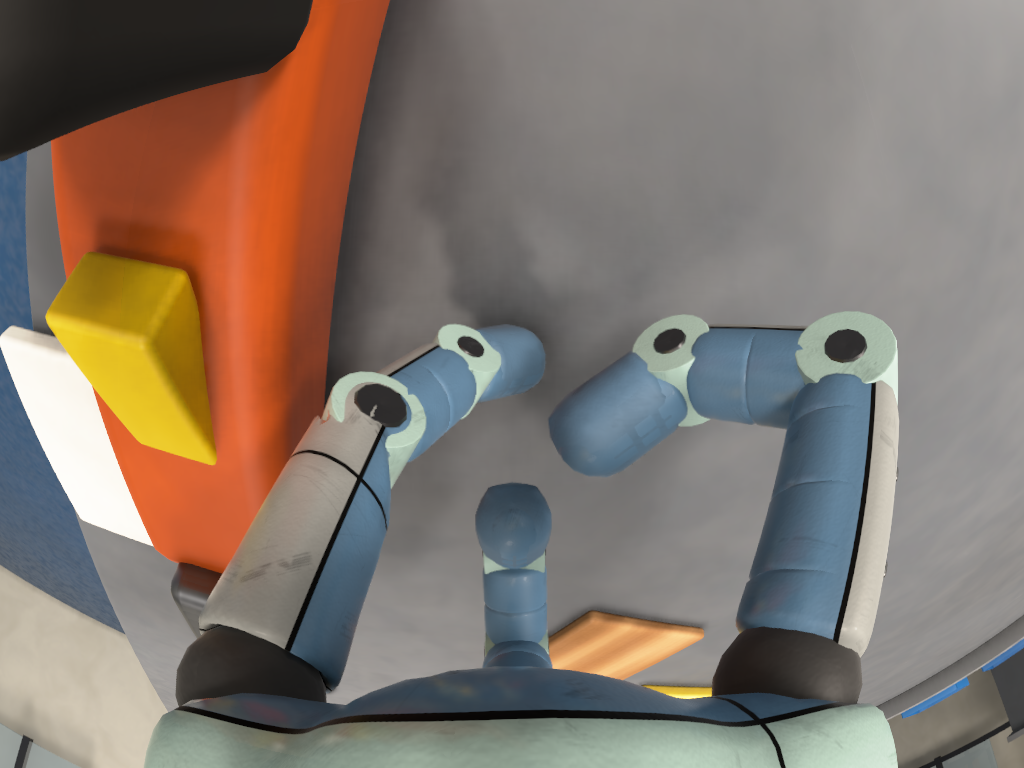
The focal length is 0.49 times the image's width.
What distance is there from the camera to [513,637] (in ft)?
0.407

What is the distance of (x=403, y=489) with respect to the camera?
0.590 ft

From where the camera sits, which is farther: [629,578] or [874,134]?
[629,578]

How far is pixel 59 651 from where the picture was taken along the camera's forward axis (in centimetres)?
231.8

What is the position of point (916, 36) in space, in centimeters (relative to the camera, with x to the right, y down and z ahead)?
(10.7, -9.2, 7.8)

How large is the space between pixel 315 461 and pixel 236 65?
0.054 meters

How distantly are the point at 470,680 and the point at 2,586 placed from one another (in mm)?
4946

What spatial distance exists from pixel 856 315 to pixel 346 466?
0.085 meters

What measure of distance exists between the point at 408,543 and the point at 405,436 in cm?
13.7

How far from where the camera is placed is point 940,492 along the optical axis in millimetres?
200

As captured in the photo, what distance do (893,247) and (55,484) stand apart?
2.688 meters

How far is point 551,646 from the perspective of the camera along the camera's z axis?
260 millimetres

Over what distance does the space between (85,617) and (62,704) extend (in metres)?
0.775

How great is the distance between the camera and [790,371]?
0.236ft

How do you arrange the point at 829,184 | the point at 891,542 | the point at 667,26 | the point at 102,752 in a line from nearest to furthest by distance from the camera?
the point at 667,26 → the point at 829,184 → the point at 891,542 → the point at 102,752

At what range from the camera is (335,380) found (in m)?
0.148

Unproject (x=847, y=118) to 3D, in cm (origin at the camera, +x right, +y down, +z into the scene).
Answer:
(8.6, -6.8, 9.6)

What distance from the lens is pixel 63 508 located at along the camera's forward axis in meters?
1.700

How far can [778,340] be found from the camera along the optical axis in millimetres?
76

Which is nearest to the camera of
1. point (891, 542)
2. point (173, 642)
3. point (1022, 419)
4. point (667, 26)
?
point (667, 26)

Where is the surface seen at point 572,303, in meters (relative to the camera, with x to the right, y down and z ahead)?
(0.016, -0.022, 0.132)

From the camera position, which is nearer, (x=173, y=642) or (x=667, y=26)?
(x=667, y=26)
